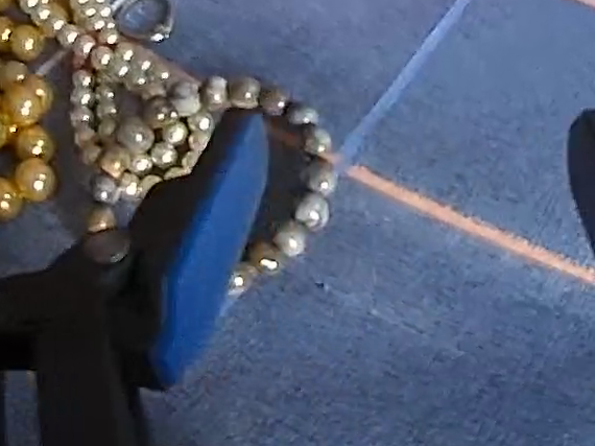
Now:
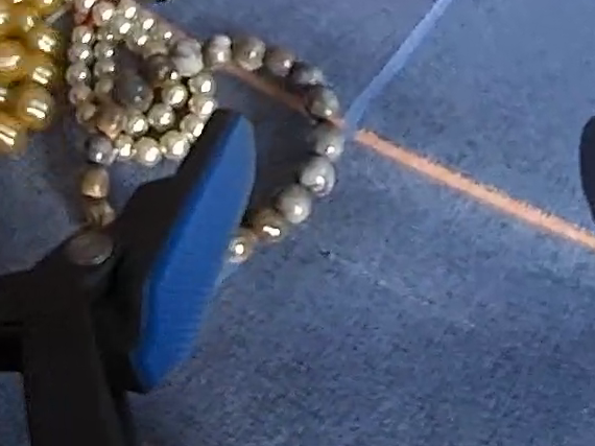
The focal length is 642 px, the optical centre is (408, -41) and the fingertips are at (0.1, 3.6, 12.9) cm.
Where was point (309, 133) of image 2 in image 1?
[303, 170]
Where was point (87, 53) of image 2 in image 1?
[88, 96]
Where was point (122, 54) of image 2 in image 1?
[122, 96]
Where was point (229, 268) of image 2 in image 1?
[230, 299]
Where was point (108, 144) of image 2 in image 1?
[112, 183]
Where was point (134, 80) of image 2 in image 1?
[134, 122]
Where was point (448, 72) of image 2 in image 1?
[439, 107]
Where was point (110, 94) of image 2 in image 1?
[112, 135]
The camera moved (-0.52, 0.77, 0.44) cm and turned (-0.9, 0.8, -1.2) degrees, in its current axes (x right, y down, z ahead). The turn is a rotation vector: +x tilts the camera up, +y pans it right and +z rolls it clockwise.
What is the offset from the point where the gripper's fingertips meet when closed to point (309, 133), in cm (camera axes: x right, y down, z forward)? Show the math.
Same point in image 1: (303, 170)
Lens distortion: too large to triangulate
Depth by eye ≈ 14.2 cm
Right of the camera ≈ -2.3 cm
Down from the camera ≈ 4.0 cm
Offset = (right, down, depth) − fingertips = (-2.3, 4.0, 14.2) − (0.1, 3.6, 12.9) = (-2.4, 0.4, 1.3) cm
Would closing now pinch that exact spot? maybe
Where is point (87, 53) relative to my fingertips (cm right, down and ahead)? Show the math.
Same point in image 1: (88, 96)
Lens distortion: too large to triangulate
Depth by eye ≈ 14.7 cm
Right of the camera ≈ -8.1 cm
Down from the camera ≈ 2.4 cm
Offset = (right, down, depth) − fingertips = (-8.1, 2.4, 14.7) − (0.1, 3.6, 12.9) = (-8.2, -1.2, 1.8) cm
Would closing now pinch that exact spot? no
